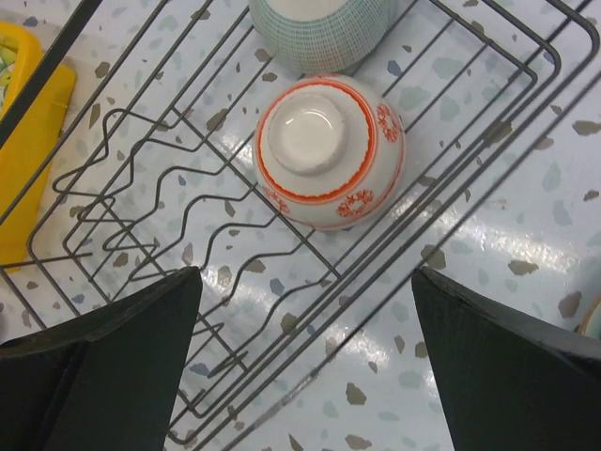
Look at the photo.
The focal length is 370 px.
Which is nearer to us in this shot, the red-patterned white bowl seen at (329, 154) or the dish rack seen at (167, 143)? The red-patterned white bowl.
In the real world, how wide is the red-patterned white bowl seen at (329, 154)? ~4 in.
